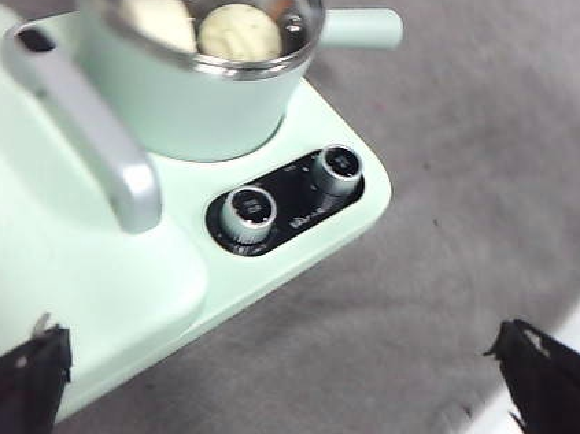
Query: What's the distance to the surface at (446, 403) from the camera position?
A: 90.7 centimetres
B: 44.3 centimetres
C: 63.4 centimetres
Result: B
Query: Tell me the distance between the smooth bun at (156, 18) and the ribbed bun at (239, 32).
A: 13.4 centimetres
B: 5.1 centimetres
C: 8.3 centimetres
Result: B
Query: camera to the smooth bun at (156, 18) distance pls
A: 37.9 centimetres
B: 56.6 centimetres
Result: A
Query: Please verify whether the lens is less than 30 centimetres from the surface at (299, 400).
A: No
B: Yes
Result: A
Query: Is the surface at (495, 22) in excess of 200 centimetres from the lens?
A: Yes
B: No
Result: B
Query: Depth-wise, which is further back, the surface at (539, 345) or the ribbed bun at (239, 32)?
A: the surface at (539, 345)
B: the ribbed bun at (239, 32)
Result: B
